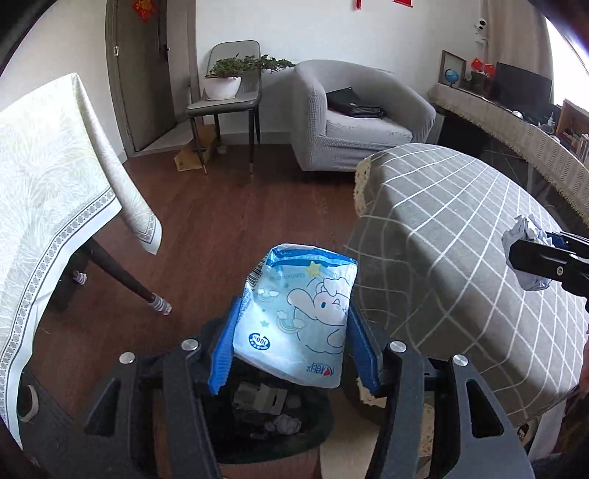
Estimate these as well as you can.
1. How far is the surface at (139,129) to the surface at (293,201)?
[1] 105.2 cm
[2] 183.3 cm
2
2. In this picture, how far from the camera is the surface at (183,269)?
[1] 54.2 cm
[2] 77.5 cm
2
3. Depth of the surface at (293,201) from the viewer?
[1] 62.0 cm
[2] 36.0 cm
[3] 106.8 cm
3
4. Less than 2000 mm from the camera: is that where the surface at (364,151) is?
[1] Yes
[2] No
1
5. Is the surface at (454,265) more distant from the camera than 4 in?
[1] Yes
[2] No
1
